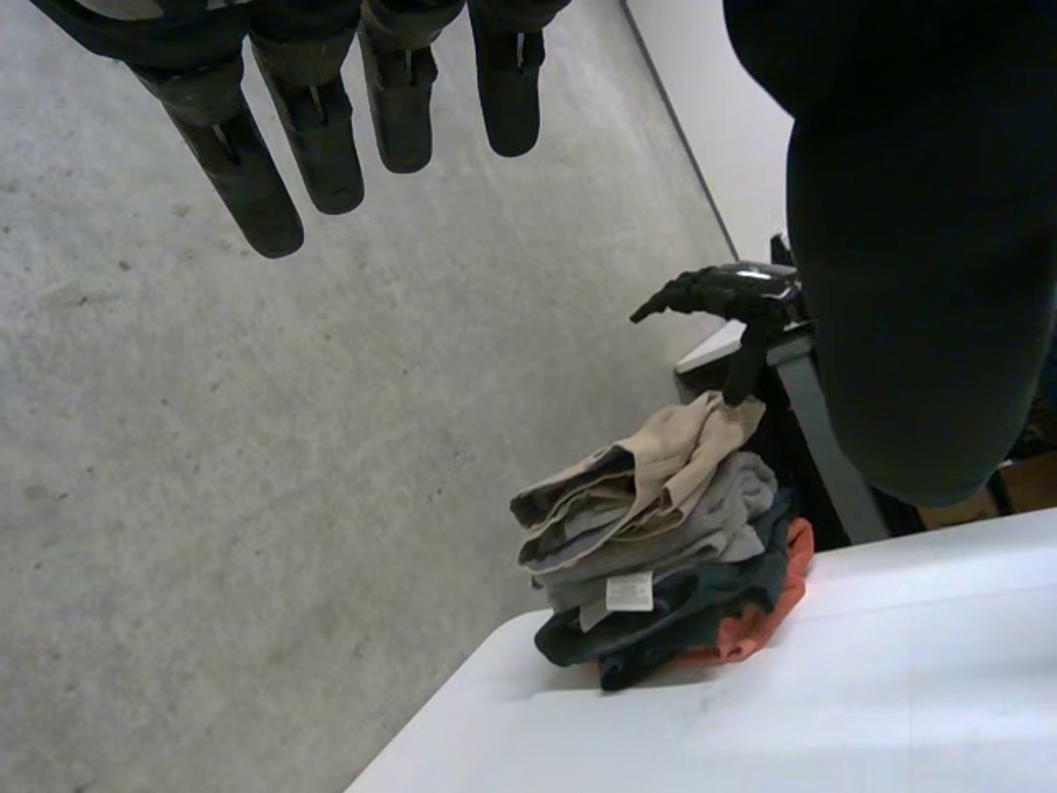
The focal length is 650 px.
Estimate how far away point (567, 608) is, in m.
0.633
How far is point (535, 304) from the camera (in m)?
1.299
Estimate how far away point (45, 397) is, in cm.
57.9
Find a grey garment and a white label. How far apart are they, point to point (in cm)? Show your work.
Grey garment: pixel (717, 532), depth ≈ 54.2 cm
White label: pixel (630, 593), depth ≈ 57.6 cm
Difference across the image ≈ 9.1 cm
Depth difference = 57.6 − 54.2 = 3.4 cm
Total distance = √(difference across the image² + depth difference²) = √(9.1² + 3.4²) = 9.7 cm
